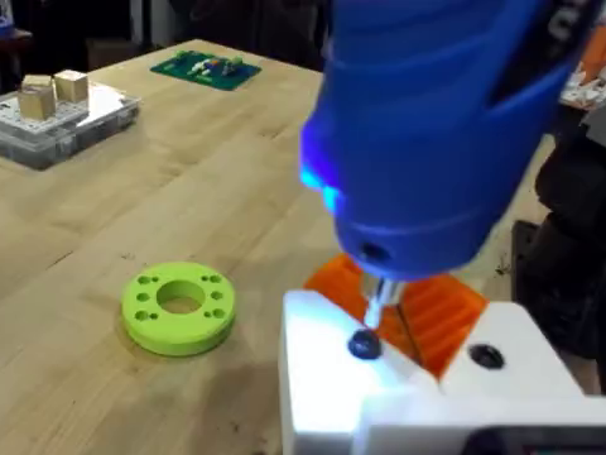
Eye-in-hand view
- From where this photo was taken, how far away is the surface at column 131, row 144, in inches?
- 22.8 inches
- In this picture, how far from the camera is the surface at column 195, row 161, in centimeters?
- 57.1 centimeters
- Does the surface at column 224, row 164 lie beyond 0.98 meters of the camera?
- no
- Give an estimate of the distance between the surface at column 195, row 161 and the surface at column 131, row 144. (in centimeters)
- 8.8 centimeters
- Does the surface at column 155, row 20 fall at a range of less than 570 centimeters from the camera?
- yes
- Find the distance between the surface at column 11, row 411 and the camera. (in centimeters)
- 27.2 centimeters
